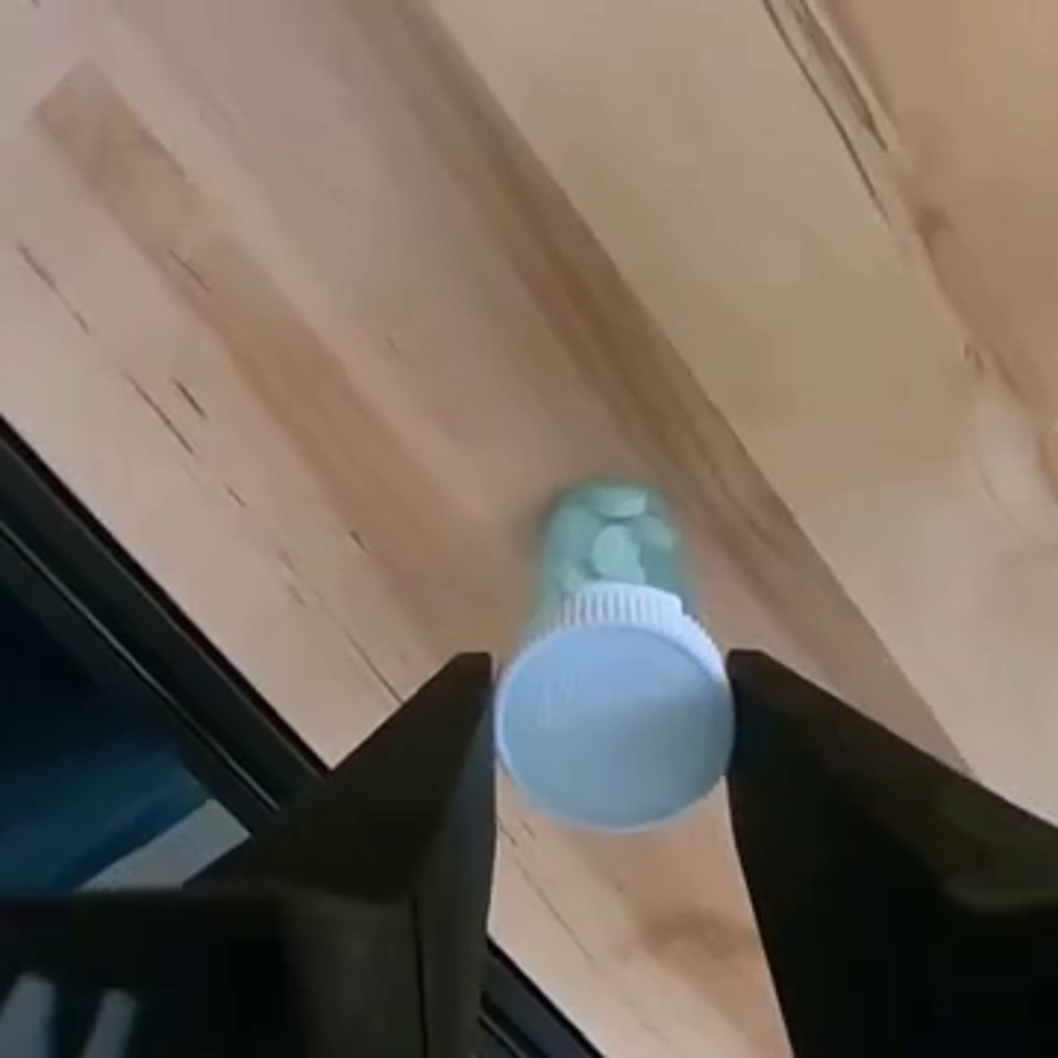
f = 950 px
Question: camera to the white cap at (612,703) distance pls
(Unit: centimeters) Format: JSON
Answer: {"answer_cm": 9.5}

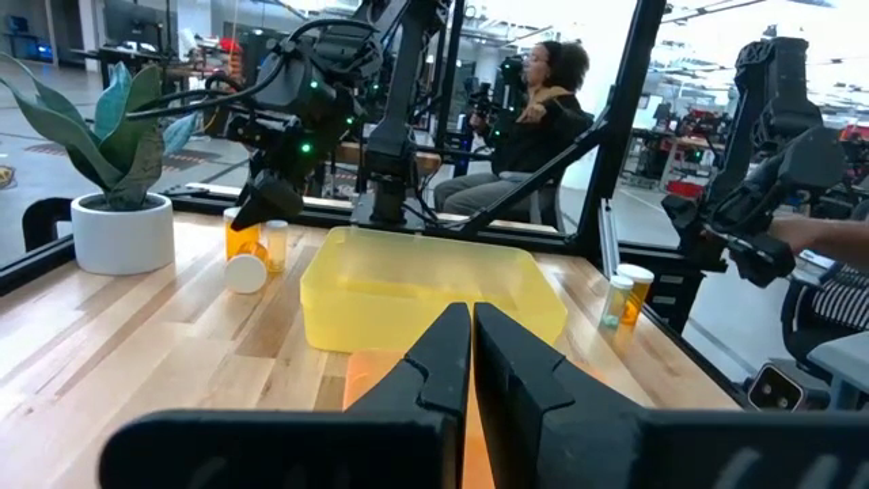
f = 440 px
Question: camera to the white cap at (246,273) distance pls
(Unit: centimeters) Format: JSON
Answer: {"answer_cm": 50.9}

